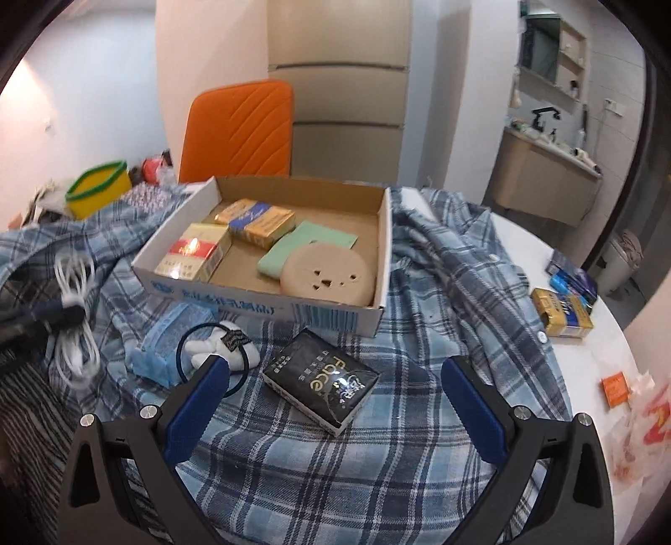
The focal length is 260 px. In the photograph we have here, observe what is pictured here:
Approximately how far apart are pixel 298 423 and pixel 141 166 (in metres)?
3.386

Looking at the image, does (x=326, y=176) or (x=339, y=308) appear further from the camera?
(x=326, y=176)

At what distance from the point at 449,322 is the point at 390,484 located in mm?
141

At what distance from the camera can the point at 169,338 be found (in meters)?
0.150

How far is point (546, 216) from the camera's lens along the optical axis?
1.077m

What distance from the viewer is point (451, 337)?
19.6cm

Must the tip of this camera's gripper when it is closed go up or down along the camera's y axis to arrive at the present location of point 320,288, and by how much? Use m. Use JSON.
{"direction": "up", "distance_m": 0.032}

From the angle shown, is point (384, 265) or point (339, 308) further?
point (384, 265)

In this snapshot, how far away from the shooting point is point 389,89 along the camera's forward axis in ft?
2.379

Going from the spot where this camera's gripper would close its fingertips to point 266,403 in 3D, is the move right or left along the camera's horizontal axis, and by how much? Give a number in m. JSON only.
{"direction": "left", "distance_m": 0.048}

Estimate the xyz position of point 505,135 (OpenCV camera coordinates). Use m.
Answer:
(0.815, -0.705, 0.883)

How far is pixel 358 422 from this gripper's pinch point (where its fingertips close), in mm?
60

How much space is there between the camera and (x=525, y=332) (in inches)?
6.24

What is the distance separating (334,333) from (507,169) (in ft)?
4.250

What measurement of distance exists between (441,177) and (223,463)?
4.198 feet

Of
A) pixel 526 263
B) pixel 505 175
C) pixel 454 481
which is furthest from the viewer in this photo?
pixel 505 175

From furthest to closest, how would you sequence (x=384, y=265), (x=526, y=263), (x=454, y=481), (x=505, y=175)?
(x=505, y=175)
(x=526, y=263)
(x=384, y=265)
(x=454, y=481)

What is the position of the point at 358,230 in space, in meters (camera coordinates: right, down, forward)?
(0.027, -0.060, 0.291)

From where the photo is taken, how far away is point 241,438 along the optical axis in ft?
0.443

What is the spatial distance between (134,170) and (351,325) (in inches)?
124.70

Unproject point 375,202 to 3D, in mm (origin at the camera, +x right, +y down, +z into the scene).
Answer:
(49, -99, 303)

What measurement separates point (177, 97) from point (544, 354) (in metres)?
1.914

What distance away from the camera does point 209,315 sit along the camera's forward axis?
18.6cm

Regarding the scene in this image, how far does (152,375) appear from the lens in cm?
13.9

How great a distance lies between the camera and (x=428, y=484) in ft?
0.379

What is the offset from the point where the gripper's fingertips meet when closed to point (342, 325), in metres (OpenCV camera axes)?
(0.004, -0.005, 0.060)

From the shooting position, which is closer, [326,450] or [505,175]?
[326,450]
